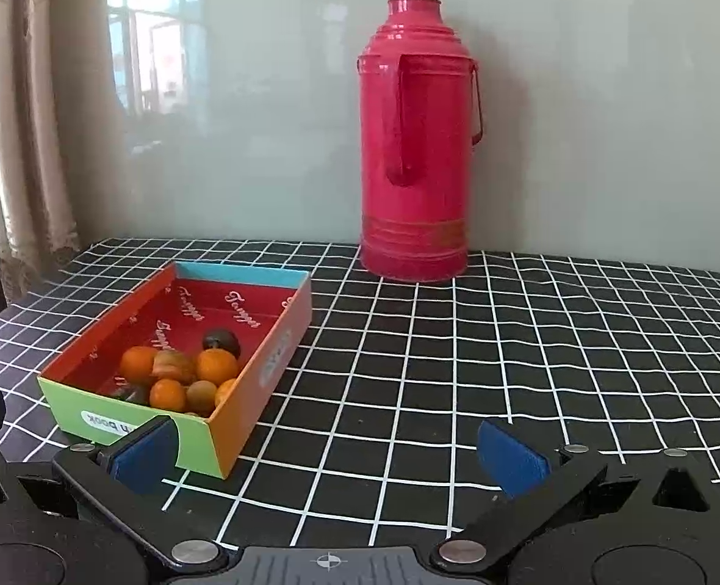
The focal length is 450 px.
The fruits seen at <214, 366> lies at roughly 0.36 metres from the camera.
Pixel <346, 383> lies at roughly 0.39 metres from the camera.
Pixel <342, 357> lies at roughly 0.43 metres from the camera.
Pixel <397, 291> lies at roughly 0.55 metres from the camera.
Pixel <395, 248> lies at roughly 0.57 metres from the camera.
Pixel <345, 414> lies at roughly 0.36 metres from the camera.
